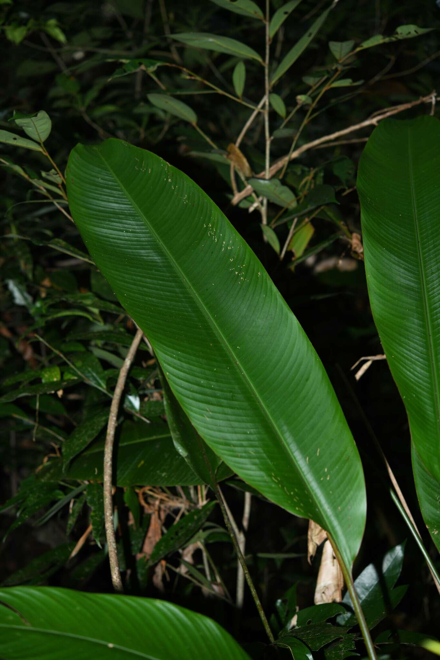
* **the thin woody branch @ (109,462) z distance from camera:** 23.5 inches
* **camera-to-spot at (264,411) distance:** 18.8 inches
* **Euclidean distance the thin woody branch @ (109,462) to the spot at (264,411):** 7.9 inches
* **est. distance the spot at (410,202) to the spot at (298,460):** 9.9 inches
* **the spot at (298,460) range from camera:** 18.6 inches
